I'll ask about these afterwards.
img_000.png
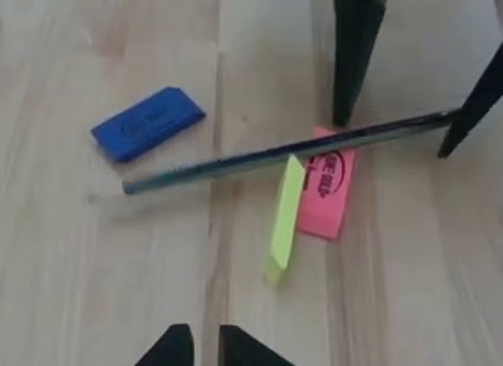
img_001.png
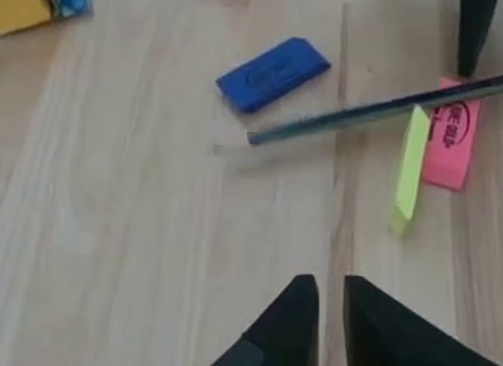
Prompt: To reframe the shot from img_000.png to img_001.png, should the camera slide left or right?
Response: left

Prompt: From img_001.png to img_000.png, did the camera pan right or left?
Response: right

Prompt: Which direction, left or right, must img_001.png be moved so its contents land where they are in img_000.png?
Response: left

